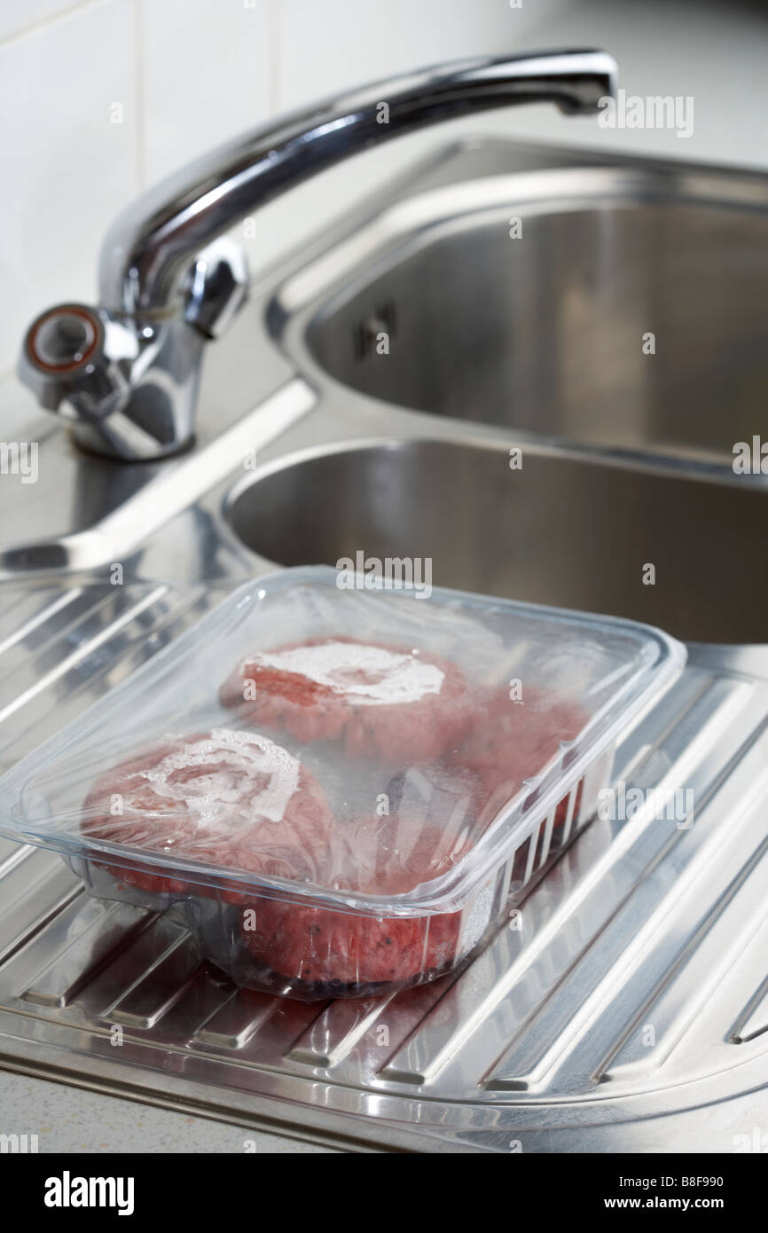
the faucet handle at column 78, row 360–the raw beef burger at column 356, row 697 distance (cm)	26.6
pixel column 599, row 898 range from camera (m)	0.857
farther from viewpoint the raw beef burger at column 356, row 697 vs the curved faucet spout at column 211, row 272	curved faucet spout
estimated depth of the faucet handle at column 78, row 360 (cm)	105.0
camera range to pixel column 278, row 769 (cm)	82.8
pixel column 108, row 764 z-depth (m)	0.836
